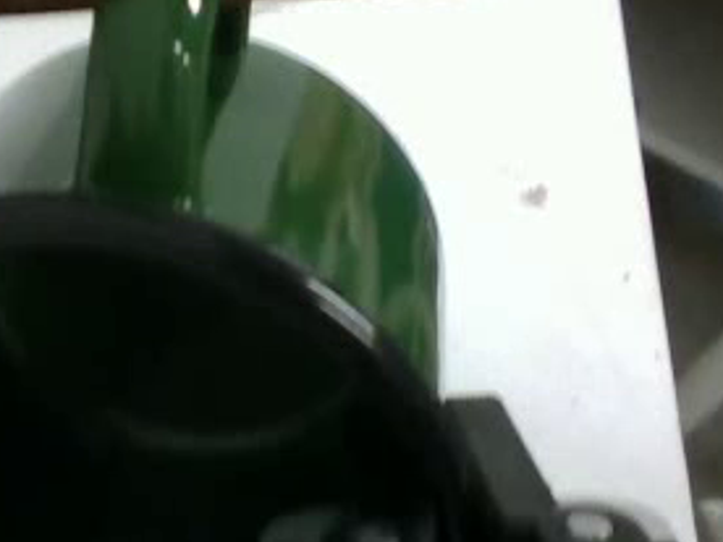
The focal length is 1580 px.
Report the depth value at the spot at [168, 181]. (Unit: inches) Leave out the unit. 6.6
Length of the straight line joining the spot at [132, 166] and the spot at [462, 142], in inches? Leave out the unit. 13.6
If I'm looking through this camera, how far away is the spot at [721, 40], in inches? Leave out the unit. 60.3
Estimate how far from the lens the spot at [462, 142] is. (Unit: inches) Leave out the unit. 20.1
